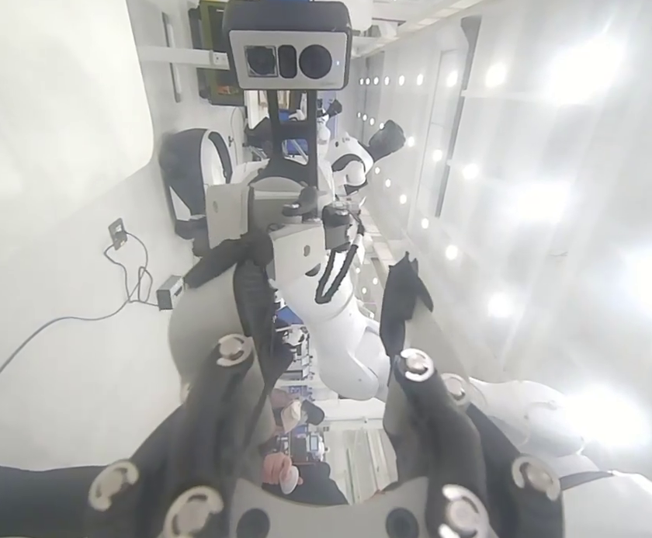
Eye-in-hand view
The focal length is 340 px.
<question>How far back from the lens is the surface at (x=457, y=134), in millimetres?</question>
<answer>6143 mm</answer>
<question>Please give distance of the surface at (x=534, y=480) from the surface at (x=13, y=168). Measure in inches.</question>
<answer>13.3 in</answer>
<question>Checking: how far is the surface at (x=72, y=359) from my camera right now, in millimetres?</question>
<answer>1334 mm</answer>
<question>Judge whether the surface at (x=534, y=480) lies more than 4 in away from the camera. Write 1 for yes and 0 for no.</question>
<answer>0</answer>
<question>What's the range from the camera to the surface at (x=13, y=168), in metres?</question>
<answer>0.251 m</answer>
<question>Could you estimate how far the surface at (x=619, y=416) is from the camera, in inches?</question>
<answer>158.9 in</answer>
